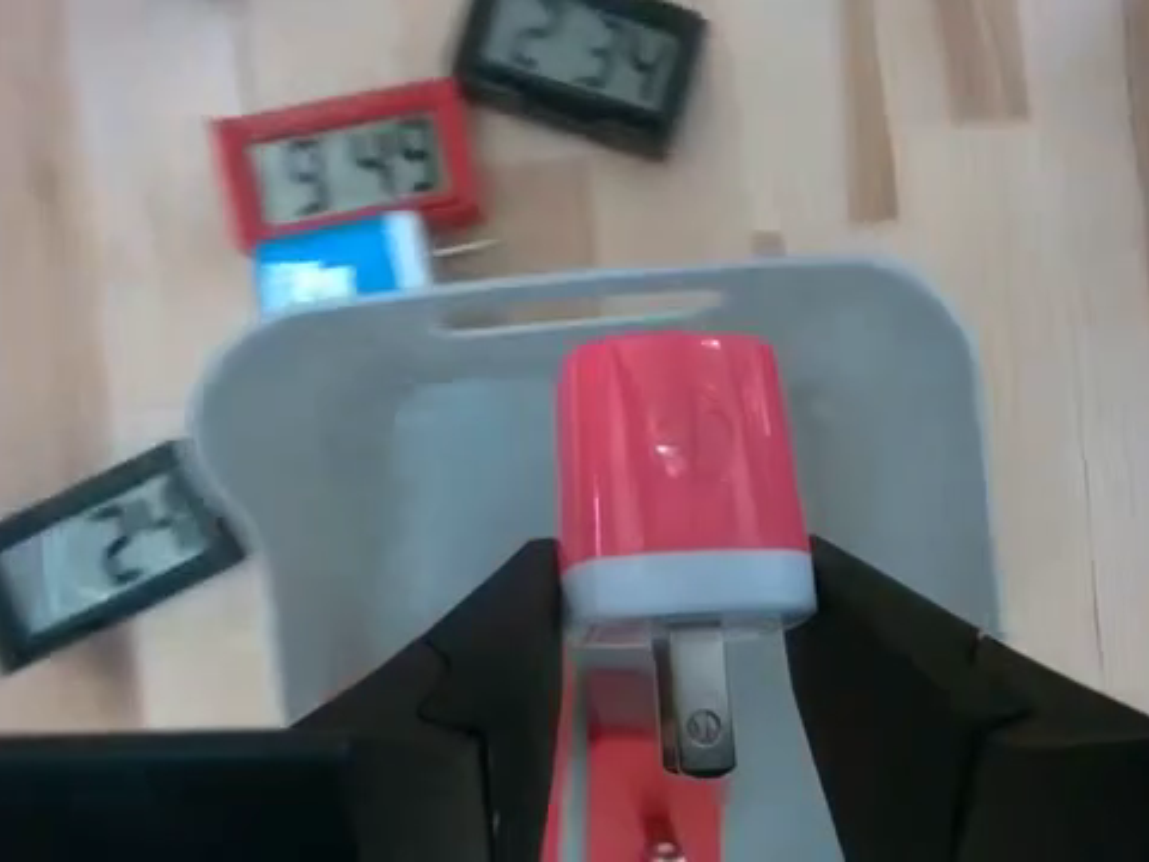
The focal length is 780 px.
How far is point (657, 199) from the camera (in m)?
0.218
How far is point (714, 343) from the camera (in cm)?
9.6
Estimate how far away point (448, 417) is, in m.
0.209
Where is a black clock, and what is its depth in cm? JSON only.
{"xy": [92, 554], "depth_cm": 19.2}
